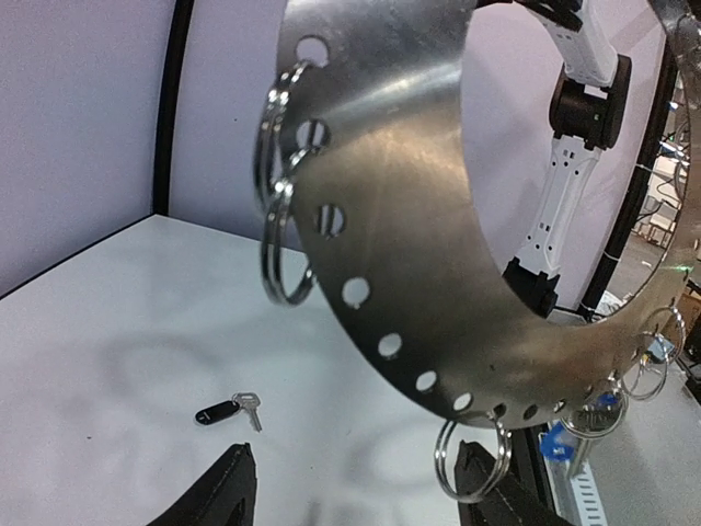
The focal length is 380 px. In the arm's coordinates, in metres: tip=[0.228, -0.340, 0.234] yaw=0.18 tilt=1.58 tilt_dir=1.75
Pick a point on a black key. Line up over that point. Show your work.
Black key: at (225, 410)
Where the gripper would land: below the picture
Offset right in the picture ~ -0.094 m
Offset up in the picture ~ 0.201 m
Picture right, in the arm's axes = (cos(yaw), sin(yaw)) = (cos(0.18), sin(0.18)) = (0.984, 0.179)
Picture up, in the arm's axes = (-sin(yaw), cos(yaw)) = (-0.179, 0.984)
Move = offset right * picture right + offset up * picture up = -0.094 * (0.984, 0.179) + 0.201 * (-0.179, 0.984) = (-0.128, 0.181) m
Goal = tip + move = (0.228, -0.340) + (-0.128, 0.181) = (0.100, -0.159) m
Distance to move = sqrt((-0.128)**2 + 0.181**2) = 0.222 m
Lined up to begin with (within 0.02 m)? 0.222 >= 0.02, so no
